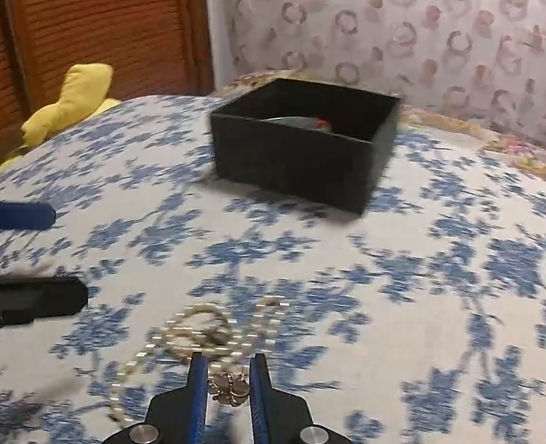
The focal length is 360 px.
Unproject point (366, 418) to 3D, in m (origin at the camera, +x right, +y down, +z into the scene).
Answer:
(0.043, 0.083, 0.137)

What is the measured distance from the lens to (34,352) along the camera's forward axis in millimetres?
157

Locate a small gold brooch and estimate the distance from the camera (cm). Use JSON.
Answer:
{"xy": [230, 388], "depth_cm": 11.2}

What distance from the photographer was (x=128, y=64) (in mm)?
1054

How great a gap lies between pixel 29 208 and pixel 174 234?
100mm

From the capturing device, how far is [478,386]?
0.476 feet

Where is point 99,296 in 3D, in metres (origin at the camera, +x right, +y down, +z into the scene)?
(-0.103, 0.042, 0.193)

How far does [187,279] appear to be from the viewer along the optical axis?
20.6 centimetres

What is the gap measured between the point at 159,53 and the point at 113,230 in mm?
1157

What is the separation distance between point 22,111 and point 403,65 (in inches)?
74.04

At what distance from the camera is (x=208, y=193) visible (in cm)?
28.1

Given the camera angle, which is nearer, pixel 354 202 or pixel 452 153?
pixel 354 202

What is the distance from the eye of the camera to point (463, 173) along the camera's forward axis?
32.0cm

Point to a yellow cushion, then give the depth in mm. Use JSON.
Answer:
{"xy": [71, 101], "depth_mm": 620}

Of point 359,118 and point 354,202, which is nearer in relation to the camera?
point 354,202

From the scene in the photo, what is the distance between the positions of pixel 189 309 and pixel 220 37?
238.6 centimetres

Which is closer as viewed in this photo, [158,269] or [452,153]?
[158,269]

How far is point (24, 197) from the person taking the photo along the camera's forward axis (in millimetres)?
296

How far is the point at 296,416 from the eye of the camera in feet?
0.265
